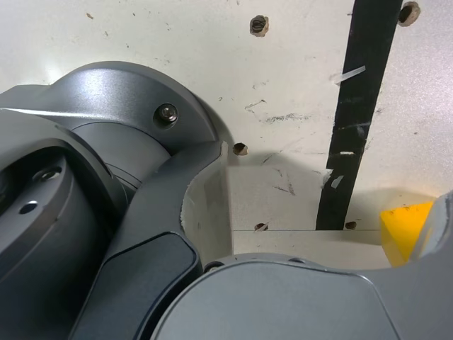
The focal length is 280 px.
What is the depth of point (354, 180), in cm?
17.7
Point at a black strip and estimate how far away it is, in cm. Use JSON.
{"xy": [375, 17], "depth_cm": 12.2}
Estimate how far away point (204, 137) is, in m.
0.148
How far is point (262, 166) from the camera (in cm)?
17.5
